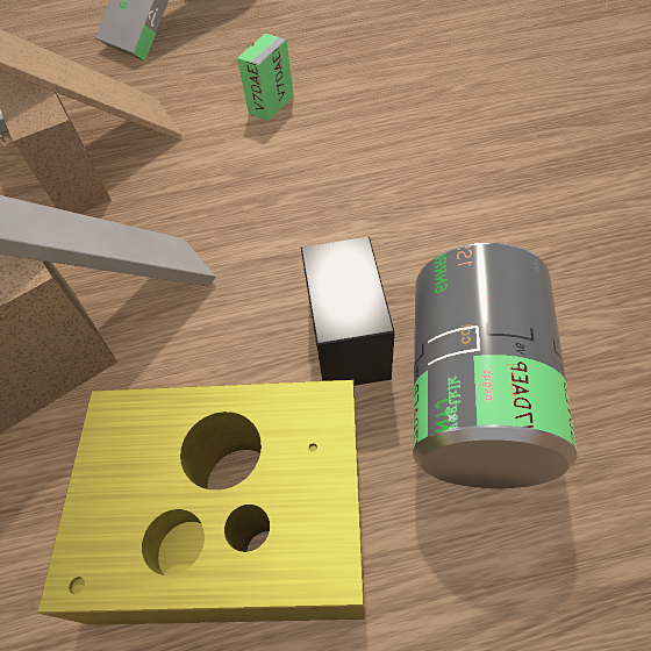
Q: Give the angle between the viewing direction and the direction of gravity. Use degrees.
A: 33°.
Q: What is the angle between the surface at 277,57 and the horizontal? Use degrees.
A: 89°.
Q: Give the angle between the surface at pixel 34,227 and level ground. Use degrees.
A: 49°.
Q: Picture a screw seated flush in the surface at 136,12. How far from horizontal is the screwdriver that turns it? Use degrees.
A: 54°.
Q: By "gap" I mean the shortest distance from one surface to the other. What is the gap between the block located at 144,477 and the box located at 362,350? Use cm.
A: 2.0cm.
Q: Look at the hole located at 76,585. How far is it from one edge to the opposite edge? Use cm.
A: 0.7cm.
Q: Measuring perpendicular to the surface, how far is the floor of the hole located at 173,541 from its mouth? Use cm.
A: 2.2cm.
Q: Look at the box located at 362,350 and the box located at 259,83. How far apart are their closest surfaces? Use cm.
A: 19.4cm.
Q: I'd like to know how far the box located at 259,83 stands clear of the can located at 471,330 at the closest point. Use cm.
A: 23.1cm.
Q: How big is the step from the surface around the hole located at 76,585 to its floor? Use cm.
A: 0.3cm.
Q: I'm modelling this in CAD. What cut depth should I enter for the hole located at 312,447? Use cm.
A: 0.3cm.
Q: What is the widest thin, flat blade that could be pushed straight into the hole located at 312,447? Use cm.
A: 0.4cm.
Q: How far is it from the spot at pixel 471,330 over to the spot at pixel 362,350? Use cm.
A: 6.1cm.
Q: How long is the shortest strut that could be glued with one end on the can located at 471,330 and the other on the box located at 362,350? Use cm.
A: 1.1cm.
